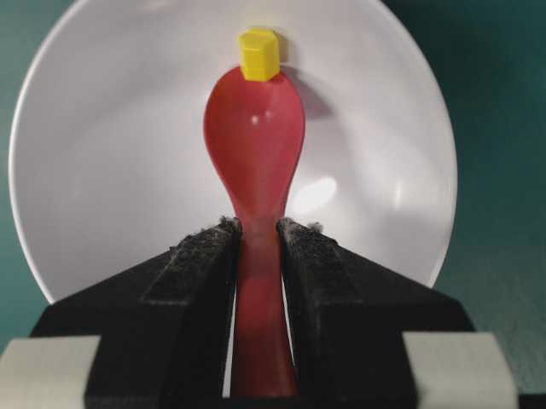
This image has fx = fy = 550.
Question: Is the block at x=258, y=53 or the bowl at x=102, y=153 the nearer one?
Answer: block

